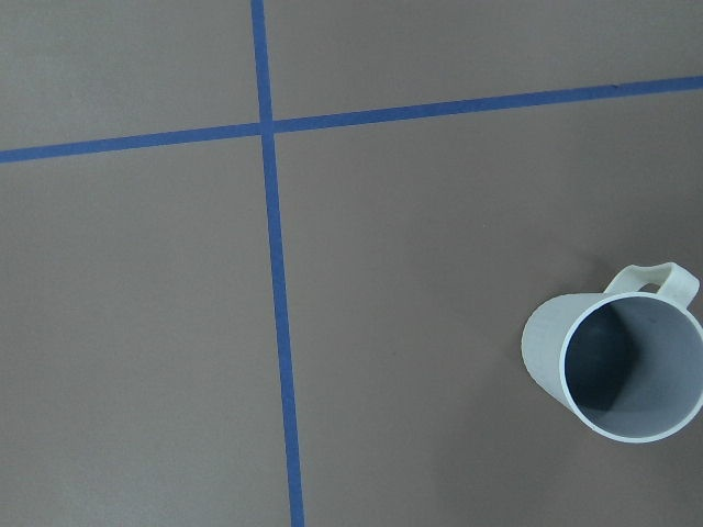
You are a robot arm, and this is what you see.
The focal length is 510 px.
[request] Tell me the distance from the viewpoint to point <592, 326>. [inches] Reply in plain English.
[reply] It's 14.6 inches away.
[request] Depth to the white ceramic loop-handled mug seen at <616, 368>, please. [inches] Reply in plain English.
[reply] That's 14.3 inches.
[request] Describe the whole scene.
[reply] A plain grey-brown surface is seen from above, with two blue lines crossing on it. A white mug with a handle sits at the lower right. The rest of the surface is bare.
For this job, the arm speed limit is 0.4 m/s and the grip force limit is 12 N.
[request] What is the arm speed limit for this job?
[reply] The arm speed limit is 0.4 m/s.
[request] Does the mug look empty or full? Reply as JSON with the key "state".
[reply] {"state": "empty"}
[request] Checking: how far is the white ceramic loop-handled mug seen at <616, 368> from point <561, 118> in inches? Reply in plain English.
[reply] Somewhere around 7.4 inches.
